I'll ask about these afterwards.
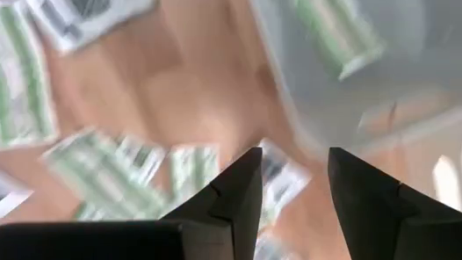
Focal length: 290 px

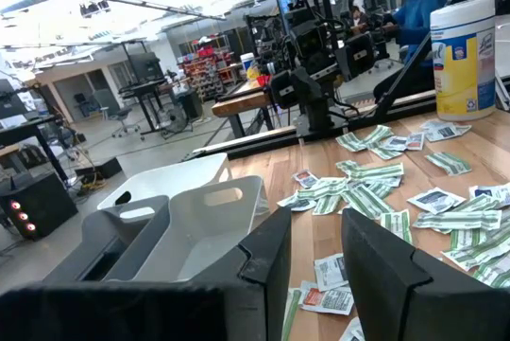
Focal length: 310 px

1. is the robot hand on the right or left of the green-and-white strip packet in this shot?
left
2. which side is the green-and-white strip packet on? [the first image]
left
